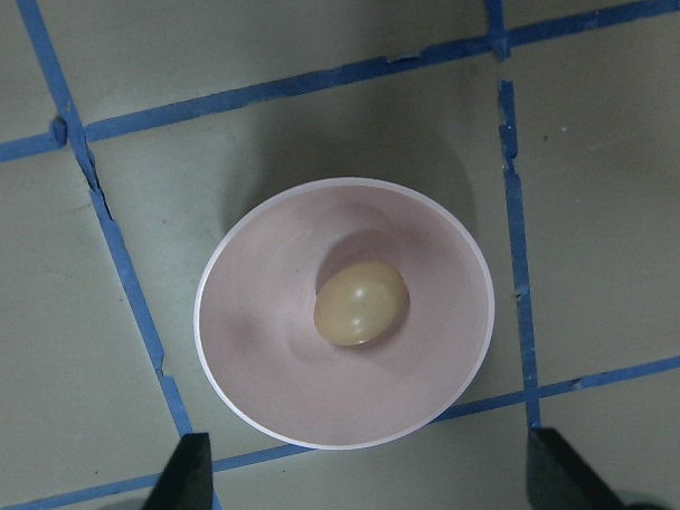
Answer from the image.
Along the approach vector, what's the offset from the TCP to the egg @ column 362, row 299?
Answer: 0.133 meters
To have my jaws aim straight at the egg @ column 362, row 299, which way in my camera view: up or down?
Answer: up
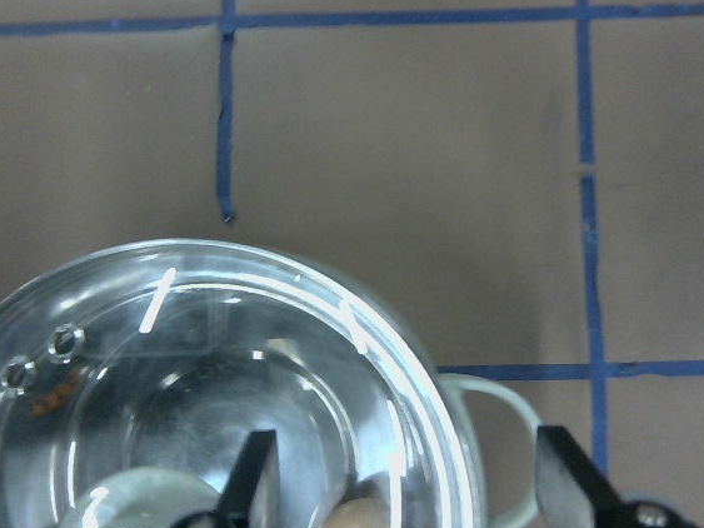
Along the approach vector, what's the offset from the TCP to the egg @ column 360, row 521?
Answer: 0.130 meters
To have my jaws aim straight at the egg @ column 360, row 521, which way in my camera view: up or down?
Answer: down
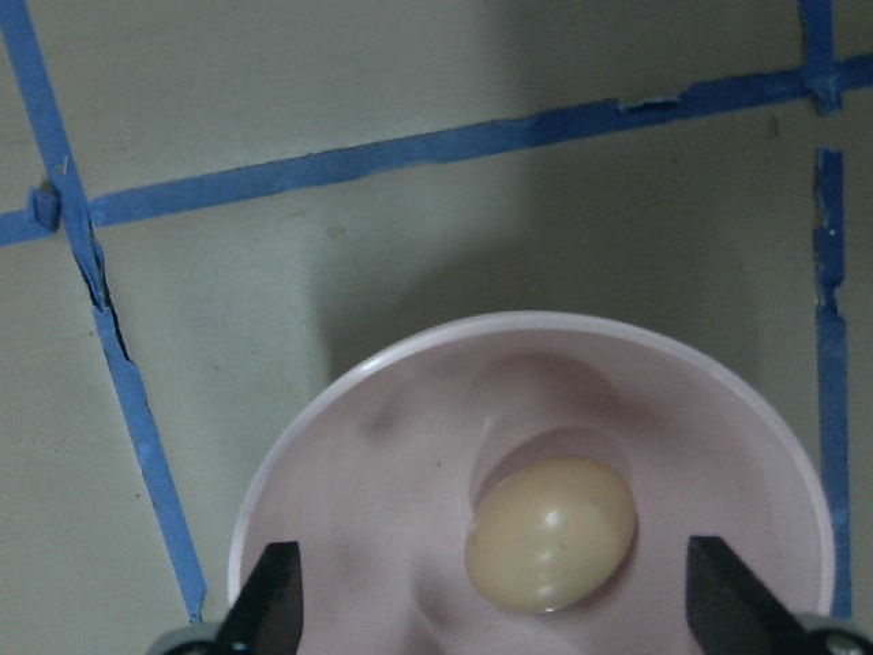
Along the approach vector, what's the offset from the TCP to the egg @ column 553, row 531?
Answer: 0.030 meters
